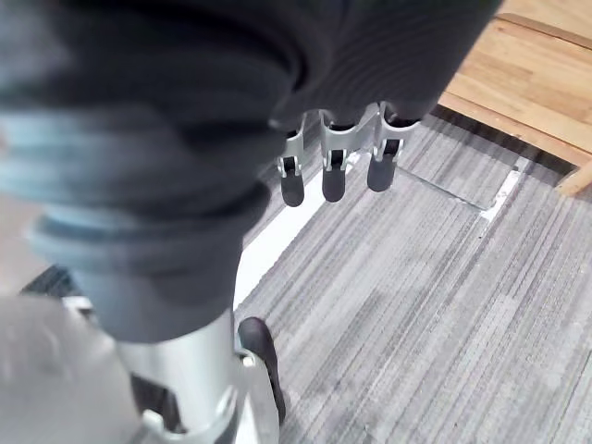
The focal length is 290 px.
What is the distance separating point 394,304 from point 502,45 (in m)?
0.505

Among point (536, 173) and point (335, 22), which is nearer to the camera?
point (335, 22)

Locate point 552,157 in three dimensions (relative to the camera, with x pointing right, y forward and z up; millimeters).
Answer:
(630, 677, 183)

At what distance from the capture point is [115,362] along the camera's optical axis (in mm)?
195

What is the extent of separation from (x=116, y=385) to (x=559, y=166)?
92.0 centimetres

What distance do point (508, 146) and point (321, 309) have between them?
0.594 m

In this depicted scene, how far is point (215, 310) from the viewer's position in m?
0.088

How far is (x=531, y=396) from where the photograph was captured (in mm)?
497

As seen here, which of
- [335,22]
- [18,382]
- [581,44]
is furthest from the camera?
[581,44]

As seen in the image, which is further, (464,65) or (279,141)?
(464,65)

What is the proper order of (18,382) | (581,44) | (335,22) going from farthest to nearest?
(581,44) → (18,382) → (335,22)

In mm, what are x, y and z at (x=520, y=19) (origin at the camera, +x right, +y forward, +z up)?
(385, 464, 350)

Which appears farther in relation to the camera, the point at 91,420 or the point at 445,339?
the point at 445,339

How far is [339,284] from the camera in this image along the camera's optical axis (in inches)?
23.60

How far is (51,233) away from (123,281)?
1.8cm

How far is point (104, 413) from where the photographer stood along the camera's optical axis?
0.192 m

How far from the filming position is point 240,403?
15.1 cm

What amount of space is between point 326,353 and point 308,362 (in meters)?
0.038

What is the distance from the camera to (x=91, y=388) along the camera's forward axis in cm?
18.8

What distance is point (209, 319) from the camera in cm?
8.8

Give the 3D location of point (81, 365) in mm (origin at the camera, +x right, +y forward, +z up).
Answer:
(-128, 187, -83)

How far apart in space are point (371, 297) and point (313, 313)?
0.121 metres

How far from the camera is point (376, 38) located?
63 mm
